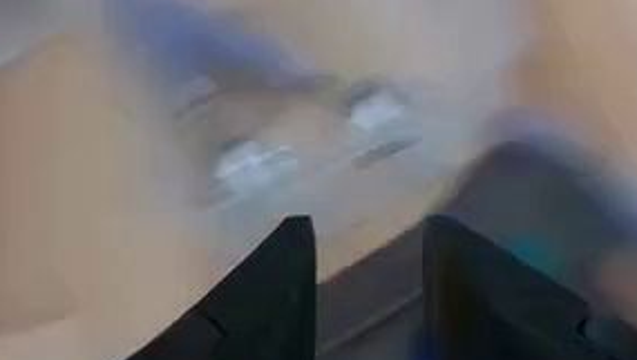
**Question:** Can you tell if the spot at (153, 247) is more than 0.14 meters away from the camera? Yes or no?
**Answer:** Yes.

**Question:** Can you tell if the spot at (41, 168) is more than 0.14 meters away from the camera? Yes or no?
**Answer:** Yes.

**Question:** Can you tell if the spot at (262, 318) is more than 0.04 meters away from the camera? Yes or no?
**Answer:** Yes.

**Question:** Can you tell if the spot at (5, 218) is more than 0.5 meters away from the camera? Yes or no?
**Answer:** No.

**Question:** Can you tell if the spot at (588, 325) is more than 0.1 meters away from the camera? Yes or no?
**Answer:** No.

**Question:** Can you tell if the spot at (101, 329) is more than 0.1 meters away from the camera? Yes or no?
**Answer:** Yes.

